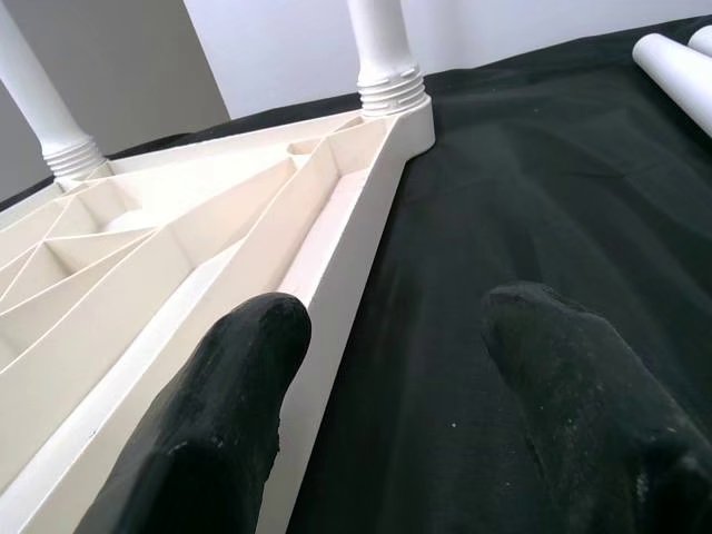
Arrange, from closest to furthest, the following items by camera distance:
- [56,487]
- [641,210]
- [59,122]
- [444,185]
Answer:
[56,487], [641,210], [444,185], [59,122]

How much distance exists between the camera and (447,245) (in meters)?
0.219

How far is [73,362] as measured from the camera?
0.182m

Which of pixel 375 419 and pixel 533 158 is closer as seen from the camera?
pixel 375 419

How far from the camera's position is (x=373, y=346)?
0.173m

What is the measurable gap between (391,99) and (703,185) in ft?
0.598

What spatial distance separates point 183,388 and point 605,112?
33.2 cm

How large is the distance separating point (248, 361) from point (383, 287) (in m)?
0.135

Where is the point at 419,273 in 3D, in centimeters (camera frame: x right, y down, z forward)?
(2.9, 0.6, 20.6)

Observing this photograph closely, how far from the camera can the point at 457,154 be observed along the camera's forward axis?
12.48 inches

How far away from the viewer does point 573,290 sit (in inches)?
6.61

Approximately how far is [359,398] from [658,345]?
9.6 centimetres

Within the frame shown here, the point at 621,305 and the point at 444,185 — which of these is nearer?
the point at 621,305

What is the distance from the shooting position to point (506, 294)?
96mm

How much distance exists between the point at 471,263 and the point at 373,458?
0.102m

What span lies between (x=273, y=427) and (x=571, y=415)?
47 mm

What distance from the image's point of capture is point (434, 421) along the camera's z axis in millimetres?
139

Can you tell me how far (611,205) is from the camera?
0.684 feet

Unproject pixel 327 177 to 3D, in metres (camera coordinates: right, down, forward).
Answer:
(-0.019, -0.056, 0.300)

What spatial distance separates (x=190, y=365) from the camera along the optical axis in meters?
0.070

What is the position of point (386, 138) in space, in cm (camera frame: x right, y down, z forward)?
(1.8, -7.3, 26.8)

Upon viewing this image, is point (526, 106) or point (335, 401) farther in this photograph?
point (526, 106)

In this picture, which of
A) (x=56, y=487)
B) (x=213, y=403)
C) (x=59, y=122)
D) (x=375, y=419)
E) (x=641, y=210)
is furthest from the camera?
(x=59, y=122)
